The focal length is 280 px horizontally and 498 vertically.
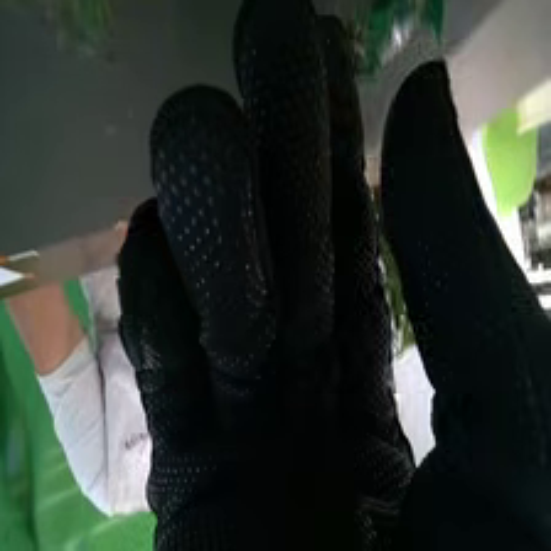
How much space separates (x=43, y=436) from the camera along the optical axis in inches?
45.60

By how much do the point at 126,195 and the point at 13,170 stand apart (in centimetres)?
8.1

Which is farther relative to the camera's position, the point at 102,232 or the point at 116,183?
the point at 102,232

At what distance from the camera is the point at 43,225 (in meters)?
0.247

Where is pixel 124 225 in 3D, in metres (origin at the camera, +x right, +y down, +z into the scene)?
(-0.170, -0.030, 0.304)

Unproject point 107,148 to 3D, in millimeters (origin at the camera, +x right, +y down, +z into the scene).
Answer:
(-118, -49, 191)

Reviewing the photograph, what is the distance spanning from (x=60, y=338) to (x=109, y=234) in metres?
0.367

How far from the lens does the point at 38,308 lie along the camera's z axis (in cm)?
52.5

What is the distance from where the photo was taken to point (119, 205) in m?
0.263

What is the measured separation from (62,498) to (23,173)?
4.464 ft

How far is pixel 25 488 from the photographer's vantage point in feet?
3.700

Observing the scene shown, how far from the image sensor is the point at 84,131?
172mm

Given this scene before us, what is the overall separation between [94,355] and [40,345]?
4.58 inches

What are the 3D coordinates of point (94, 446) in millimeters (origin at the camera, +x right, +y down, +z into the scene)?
(-429, 227, 643)

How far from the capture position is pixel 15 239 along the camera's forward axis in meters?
0.253

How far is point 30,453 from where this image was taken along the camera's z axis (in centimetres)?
114.0

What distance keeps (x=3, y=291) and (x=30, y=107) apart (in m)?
0.313

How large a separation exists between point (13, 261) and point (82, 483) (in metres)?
0.495

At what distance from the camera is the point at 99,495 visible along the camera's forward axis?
663mm
